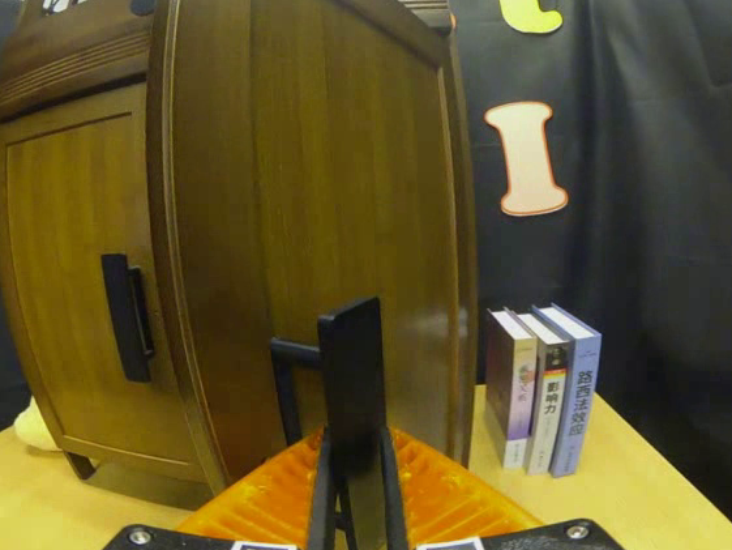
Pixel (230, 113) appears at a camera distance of 14.0 cm.
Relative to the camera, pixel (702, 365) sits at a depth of 58.9 cm.
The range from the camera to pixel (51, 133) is 32.7 cm.
